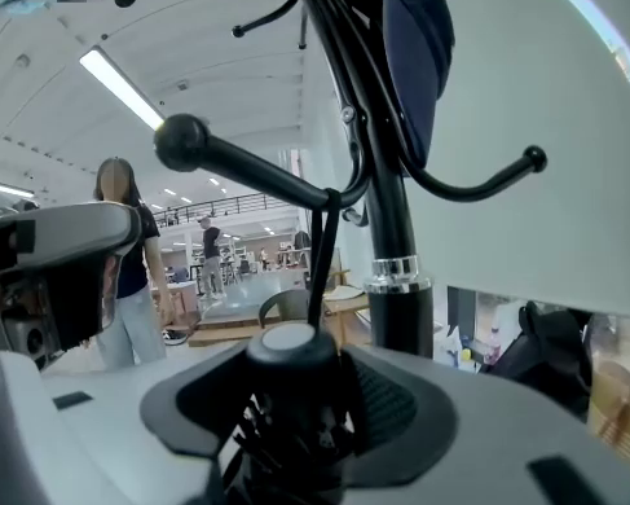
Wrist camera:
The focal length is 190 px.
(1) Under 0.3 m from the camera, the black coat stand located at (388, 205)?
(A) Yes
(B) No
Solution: A
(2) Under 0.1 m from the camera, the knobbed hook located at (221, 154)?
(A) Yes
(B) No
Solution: A
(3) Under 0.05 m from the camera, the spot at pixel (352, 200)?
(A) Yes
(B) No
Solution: B
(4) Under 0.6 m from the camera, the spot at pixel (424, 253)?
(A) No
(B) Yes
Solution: A
